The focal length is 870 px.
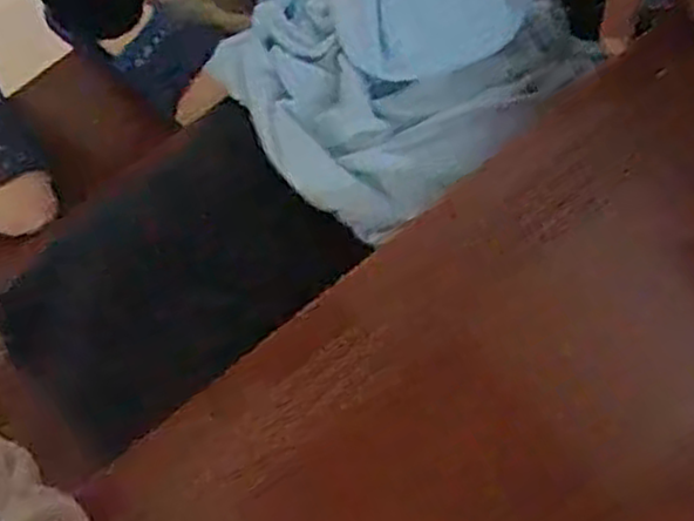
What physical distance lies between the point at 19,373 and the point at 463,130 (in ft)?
1.756

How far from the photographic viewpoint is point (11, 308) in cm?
91.1

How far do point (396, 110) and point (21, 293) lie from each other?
47.9 centimetres

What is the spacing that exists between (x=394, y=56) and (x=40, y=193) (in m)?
0.458

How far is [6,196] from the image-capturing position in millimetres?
927

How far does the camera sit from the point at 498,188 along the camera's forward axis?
758 millimetres

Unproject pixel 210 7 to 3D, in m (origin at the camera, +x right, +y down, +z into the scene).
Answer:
(-0.152, -0.283, 0.968)

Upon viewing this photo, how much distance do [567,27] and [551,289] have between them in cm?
21.8

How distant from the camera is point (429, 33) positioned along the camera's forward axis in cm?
66.2

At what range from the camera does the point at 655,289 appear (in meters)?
0.691

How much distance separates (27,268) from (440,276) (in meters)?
0.442

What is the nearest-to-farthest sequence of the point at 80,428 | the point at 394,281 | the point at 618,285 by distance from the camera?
the point at 618,285
the point at 394,281
the point at 80,428

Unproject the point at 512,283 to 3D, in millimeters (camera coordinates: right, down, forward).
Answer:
(144, 20, 754)

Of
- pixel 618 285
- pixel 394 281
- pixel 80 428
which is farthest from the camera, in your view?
pixel 80 428

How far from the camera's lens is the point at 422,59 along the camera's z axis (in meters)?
0.662

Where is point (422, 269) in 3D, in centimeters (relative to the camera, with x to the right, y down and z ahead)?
(6.8, 0.8, 78.5)

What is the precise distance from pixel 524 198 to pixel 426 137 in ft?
0.479

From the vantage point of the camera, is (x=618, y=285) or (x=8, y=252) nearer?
(x=618, y=285)

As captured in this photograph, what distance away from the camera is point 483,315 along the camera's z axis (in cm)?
75.9

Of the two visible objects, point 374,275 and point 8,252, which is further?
point 8,252

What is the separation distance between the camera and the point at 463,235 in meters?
0.773

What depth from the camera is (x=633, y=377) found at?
2.268 feet
